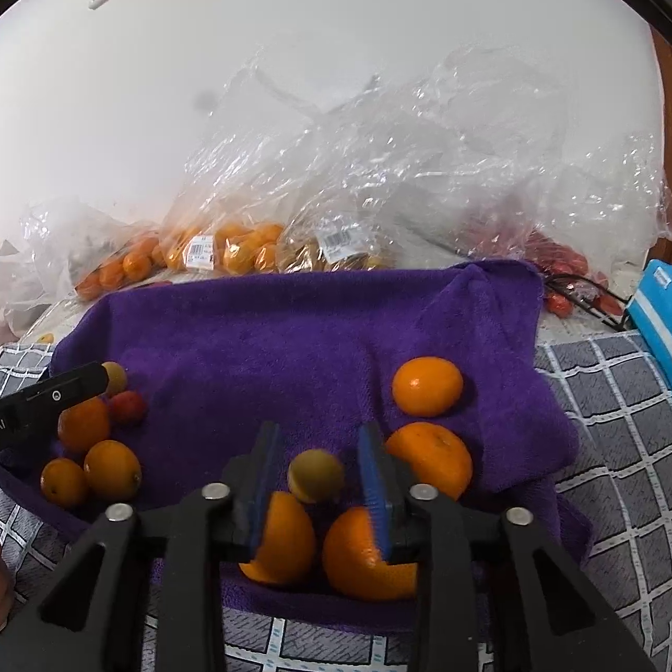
Operator: Check whether the small yellow-green fruit measures more than 4.2cm from side to side.
(A) No
(B) Yes
Robot: (A) No
Operator: Estimate how far from the lens the small yellow-green fruit is.
(A) 12.7cm
(B) 26.3cm
(C) 54.7cm
Robot: (A) 12.7cm
